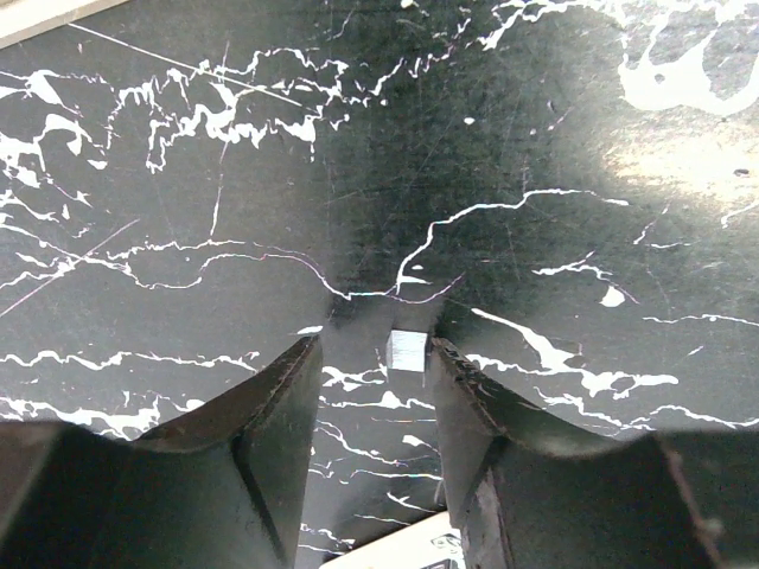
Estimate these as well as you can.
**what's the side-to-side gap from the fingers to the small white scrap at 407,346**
1.1 cm to the right

